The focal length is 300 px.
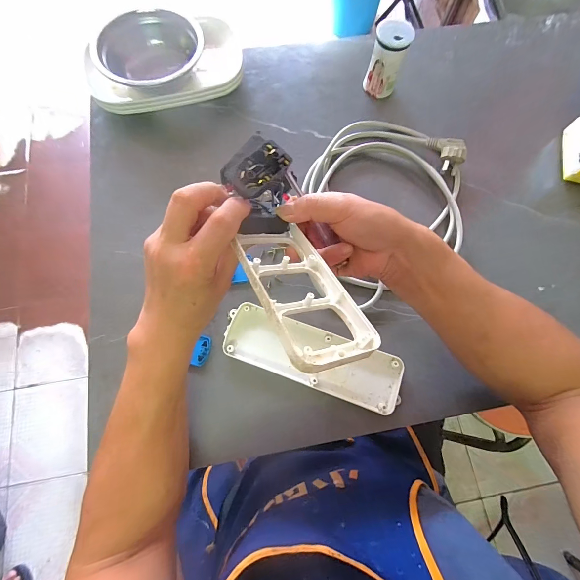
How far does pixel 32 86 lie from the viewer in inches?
50.46

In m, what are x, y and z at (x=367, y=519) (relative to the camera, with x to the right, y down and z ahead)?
(0.078, 0.231, 0.298)

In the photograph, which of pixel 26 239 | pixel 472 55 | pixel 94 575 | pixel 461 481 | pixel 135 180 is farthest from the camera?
pixel 26 239

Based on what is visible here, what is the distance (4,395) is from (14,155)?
3.165 feet

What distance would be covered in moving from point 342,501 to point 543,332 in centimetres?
26.2

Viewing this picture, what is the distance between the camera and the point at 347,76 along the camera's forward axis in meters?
0.468

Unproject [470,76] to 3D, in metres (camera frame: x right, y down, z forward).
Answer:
(0.293, -0.347, 0.482)

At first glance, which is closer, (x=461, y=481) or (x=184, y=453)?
(x=184, y=453)

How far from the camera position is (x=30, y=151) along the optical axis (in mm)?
1247

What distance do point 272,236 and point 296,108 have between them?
11.81 inches

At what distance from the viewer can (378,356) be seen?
1.170 feet

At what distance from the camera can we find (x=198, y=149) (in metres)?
0.446

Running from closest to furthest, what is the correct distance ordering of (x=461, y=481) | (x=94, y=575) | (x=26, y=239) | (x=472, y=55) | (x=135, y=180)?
(x=94, y=575), (x=135, y=180), (x=472, y=55), (x=461, y=481), (x=26, y=239)

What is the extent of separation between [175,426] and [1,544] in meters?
1.149

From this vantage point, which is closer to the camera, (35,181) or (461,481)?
(461,481)

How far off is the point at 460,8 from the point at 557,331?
134.0 cm

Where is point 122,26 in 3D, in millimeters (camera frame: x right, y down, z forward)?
(-226, -354, 400)

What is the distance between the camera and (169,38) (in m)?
0.416

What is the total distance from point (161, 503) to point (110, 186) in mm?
382

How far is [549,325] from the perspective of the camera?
0.866 feet

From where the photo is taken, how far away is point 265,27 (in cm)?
151.7

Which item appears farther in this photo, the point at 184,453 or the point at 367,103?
the point at 367,103

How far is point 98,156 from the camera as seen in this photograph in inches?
16.37
